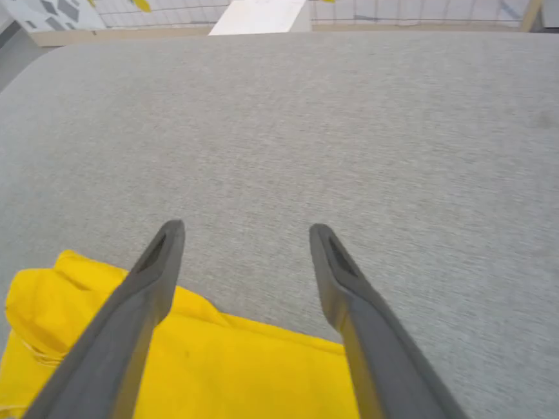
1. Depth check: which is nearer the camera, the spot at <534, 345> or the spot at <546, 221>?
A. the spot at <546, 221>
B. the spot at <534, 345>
B
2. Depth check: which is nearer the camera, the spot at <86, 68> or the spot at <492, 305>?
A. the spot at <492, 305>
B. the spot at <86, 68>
A
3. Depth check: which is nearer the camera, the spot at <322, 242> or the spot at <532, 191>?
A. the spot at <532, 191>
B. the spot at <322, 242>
B
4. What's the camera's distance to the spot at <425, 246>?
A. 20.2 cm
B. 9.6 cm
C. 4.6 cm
A
